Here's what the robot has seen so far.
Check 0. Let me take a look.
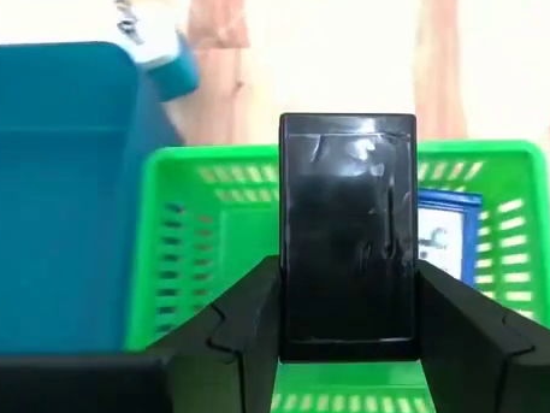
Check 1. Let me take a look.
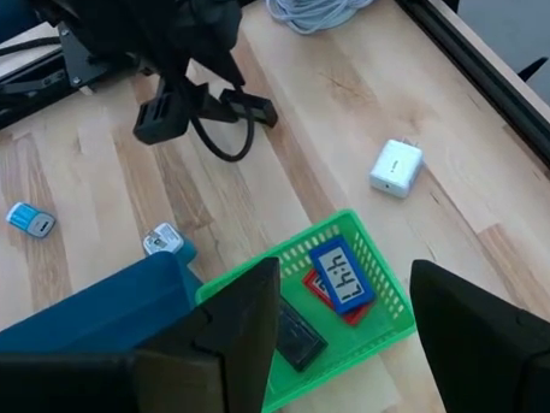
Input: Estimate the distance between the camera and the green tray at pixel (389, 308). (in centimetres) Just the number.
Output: 32.9
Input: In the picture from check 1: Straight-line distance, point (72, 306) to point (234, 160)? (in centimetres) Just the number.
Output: 21.2
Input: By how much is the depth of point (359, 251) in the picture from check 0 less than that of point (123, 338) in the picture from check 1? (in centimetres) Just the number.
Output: 30.3
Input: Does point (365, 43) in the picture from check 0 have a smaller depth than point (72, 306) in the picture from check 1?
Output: yes
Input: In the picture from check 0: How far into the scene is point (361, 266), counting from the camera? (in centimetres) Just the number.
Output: 9.4
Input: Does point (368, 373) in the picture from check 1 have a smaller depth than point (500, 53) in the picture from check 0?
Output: no
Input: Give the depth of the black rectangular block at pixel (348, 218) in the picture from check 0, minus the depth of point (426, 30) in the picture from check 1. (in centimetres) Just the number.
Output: -36.0
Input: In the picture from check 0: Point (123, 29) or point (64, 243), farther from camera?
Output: point (64, 243)
